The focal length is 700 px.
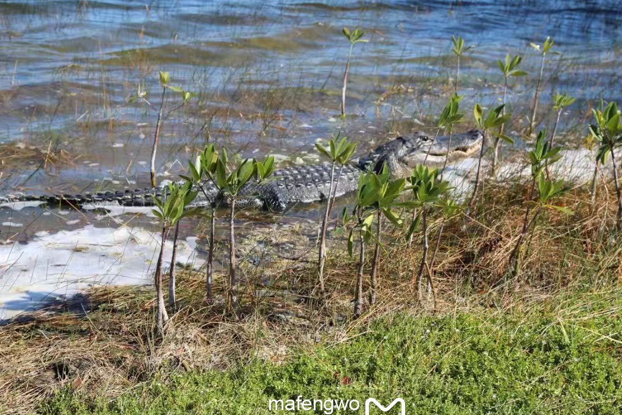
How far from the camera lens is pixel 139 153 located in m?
6.17

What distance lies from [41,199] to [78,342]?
7.12 ft

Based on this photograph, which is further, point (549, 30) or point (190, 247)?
point (549, 30)

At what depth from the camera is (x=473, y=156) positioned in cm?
661

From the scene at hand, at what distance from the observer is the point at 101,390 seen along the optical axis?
8.86 feet

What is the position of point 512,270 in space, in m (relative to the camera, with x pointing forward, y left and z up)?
(3.57, -1.04, -0.33)

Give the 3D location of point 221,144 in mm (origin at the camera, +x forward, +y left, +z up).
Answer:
(6342, 810, 571)

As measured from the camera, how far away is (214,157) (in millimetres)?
2960

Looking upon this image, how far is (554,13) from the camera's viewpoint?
1286 cm

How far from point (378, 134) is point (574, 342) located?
14.2 feet

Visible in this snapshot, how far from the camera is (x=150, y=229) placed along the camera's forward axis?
4.80 m

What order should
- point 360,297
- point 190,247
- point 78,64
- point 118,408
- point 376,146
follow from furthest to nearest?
point 78,64, point 376,146, point 190,247, point 360,297, point 118,408

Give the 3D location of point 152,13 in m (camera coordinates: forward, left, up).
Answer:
(10.68, 2.44, 2.98)

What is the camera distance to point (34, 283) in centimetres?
382

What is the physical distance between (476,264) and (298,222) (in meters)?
1.72

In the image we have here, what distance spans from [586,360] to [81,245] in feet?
9.89

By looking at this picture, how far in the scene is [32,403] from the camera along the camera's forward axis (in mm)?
2661

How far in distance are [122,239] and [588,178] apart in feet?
10.5

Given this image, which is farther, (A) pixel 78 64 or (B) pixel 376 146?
(A) pixel 78 64

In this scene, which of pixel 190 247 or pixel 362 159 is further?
pixel 362 159

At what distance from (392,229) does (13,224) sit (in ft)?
8.25

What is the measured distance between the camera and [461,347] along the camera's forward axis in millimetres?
2952

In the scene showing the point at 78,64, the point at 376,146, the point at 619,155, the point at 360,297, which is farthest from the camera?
the point at 78,64
